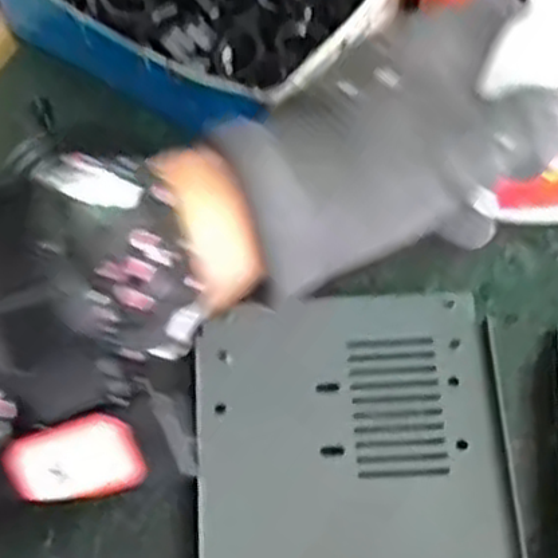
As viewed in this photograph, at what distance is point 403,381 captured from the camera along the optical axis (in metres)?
0.36

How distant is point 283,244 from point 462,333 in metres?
0.12

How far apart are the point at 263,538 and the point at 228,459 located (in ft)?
0.11

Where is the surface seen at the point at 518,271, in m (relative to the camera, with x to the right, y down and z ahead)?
(0.100, -0.002, 0.396)

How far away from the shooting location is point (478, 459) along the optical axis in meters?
0.34

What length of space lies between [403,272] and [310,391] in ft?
0.24

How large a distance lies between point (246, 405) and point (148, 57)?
0.15 metres

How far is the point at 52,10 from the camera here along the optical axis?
1.413ft

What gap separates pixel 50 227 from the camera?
26.6cm

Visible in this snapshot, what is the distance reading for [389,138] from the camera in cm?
27.1

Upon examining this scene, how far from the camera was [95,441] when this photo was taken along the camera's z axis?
0.928 ft

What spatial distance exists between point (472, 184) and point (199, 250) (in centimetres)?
8.1

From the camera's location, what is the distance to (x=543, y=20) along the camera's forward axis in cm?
29.5

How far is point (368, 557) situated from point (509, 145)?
0.15 metres

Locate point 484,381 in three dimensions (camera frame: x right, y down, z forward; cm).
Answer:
(8.0, 4.1, 35.9)

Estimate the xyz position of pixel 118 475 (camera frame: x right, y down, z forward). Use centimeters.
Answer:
(-5.1, 6.3, 28.7)

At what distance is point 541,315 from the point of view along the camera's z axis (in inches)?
15.18

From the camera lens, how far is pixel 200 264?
0.28 meters
